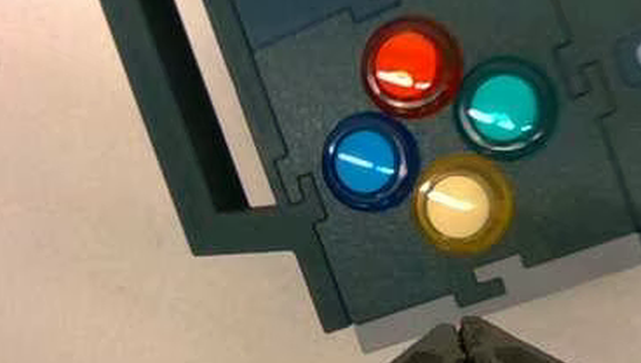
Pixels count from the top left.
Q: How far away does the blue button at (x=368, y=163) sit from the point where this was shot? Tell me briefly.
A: That's 23.7 cm.
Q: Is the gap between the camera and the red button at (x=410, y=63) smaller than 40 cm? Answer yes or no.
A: Yes
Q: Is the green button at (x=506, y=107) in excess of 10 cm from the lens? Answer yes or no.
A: Yes
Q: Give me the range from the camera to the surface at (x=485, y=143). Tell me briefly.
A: The surface at (x=485, y=143) sits about 22.8 cm away.
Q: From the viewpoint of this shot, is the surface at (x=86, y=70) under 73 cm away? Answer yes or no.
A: Yes
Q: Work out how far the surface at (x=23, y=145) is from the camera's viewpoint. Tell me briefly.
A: Close to 39.3 cm.
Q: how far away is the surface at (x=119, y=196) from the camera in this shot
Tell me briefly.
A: It's 37.7 cm away.
